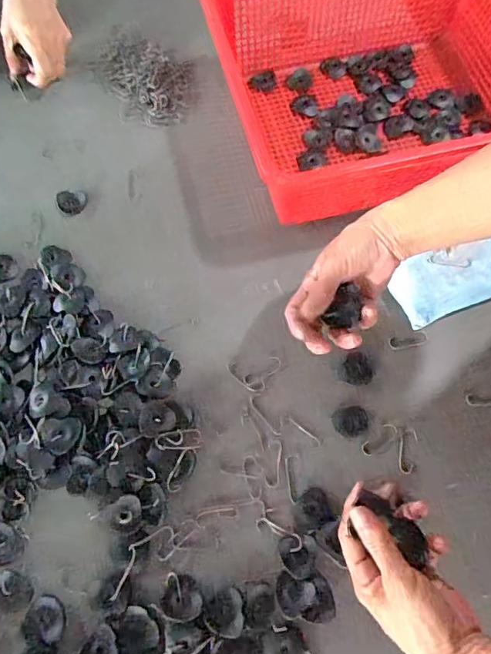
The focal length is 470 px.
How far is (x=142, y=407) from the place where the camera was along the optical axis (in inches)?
18.50

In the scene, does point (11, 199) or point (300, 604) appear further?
point (11, 199)

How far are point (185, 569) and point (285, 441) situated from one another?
14.6 cm

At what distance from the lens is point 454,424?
1.559 feet

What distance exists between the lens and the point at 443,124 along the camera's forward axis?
1.990ft

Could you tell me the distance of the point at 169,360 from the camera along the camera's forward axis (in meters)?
0.490

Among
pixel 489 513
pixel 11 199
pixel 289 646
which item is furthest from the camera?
pixel 11 199

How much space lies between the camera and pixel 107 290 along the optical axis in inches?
20.40

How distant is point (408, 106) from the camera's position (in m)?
0.616

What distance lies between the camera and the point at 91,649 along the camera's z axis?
1.334 feet

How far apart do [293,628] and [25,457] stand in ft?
0.930

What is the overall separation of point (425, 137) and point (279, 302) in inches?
12.04

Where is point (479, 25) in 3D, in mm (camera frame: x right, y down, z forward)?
(331, -427, 645)

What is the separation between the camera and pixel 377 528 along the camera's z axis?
13.50 inches

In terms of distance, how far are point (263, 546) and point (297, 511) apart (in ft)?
0.143

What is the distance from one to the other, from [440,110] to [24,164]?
545mm

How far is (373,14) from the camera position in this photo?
616mm

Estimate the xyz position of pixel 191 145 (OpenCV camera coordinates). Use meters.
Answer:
(-0.069, -0.231, 0.591)

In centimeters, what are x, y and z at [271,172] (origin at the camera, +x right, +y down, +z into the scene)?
(2.4, -14.3, 43.1)

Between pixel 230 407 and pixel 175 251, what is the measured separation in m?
0.185

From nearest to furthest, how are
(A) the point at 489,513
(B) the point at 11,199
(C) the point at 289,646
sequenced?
(C) the point at 289,646, (A) the point at 489,513, (B) the point at 11,199

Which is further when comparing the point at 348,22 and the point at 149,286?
the point at 348,22

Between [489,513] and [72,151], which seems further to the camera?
[72,151]
